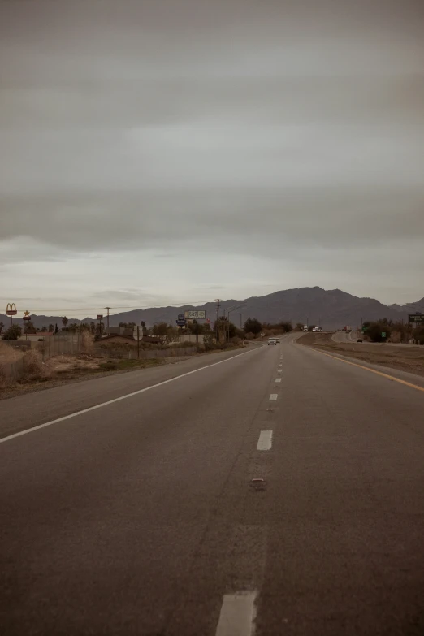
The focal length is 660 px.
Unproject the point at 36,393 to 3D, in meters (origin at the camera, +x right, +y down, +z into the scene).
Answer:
(-5.61, 2.42, 21.27)

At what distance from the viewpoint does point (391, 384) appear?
21.0 m

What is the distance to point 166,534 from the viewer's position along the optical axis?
552 centimetres

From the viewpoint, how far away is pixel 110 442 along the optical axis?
34.1 ft

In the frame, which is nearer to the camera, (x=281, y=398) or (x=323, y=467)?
(x=323, y=467)

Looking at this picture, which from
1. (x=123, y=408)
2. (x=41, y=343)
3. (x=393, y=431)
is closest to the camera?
(x=393, y=431)

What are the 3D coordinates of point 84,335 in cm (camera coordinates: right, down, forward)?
(-1177, 158, 6144)

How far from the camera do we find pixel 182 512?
6.18 metres

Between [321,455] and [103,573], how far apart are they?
484cm

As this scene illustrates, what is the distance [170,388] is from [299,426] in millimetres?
9545

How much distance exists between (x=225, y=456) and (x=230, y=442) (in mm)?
1161

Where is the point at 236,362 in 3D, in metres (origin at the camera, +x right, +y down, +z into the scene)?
(1.51, 2.73, 40.53)

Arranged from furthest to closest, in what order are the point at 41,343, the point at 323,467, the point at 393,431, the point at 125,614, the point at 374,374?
the point at 41,343, the point at 374,374, the point at 393,431, the point at 323,467, the point at 125,614

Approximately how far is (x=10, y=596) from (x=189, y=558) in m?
1.29

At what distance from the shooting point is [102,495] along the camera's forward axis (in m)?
6.92

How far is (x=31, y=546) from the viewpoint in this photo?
17.4ft

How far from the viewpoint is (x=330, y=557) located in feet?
16.2

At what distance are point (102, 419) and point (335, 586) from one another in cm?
937

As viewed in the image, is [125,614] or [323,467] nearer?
[125,614]

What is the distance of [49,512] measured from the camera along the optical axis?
6297mm

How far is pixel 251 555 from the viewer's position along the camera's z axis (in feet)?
16.4

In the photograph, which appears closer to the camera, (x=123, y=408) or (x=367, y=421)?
(x=367, y=421)

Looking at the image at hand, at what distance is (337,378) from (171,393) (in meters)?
7.44
